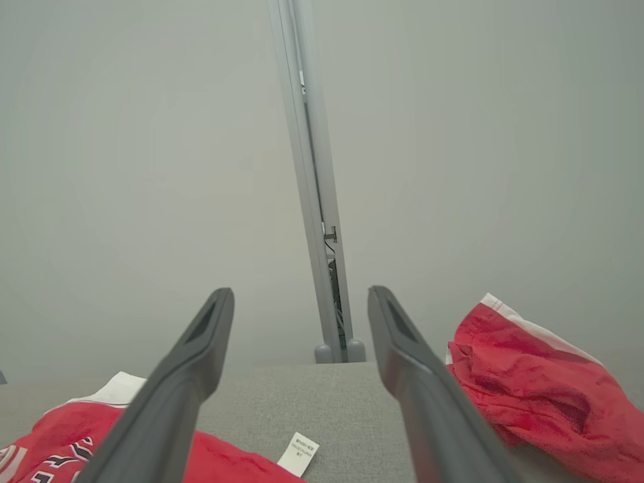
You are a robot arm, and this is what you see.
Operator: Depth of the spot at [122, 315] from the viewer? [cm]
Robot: 75.7
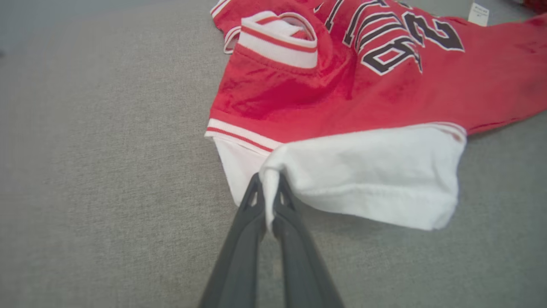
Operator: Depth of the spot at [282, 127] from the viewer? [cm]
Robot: 16.5
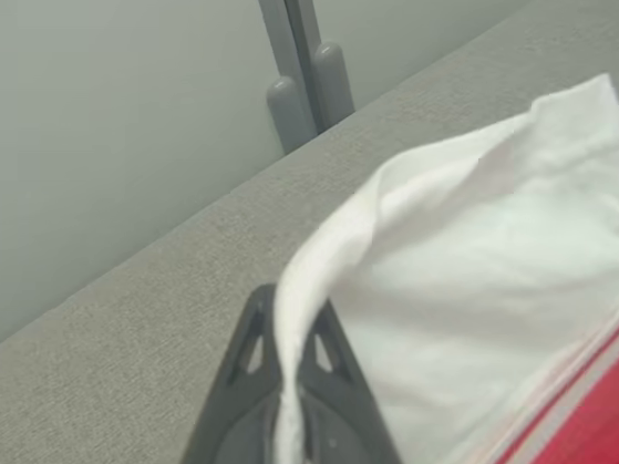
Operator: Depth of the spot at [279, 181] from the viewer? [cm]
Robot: 33.4
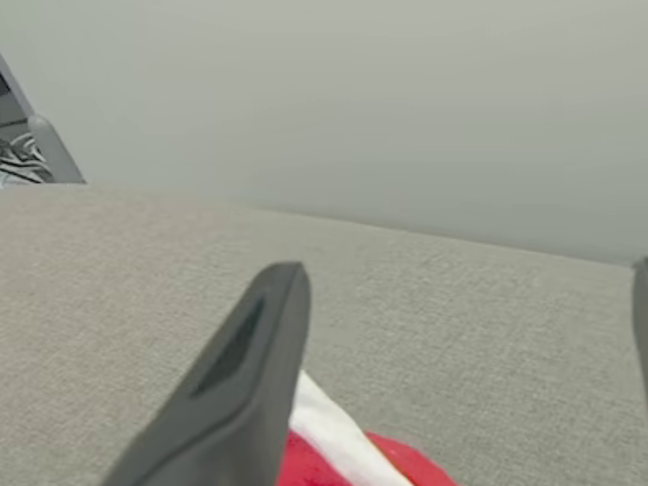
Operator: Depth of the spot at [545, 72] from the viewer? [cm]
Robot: 61.8
